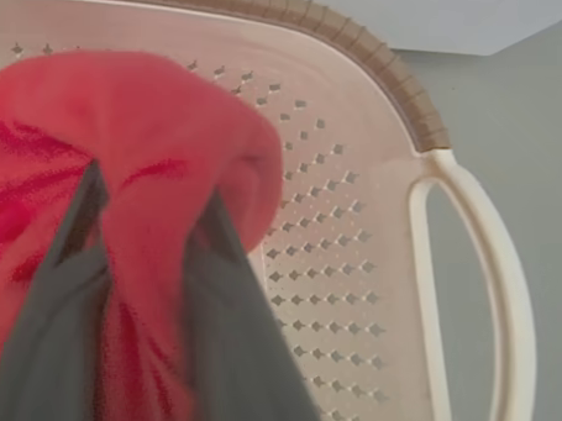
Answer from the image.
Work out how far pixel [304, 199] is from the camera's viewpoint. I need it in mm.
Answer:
308
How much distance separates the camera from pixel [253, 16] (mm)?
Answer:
232
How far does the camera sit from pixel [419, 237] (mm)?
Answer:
246
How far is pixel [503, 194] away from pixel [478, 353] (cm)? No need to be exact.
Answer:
11
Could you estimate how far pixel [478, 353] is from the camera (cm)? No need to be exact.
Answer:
41
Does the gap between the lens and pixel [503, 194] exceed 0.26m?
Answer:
Yep.
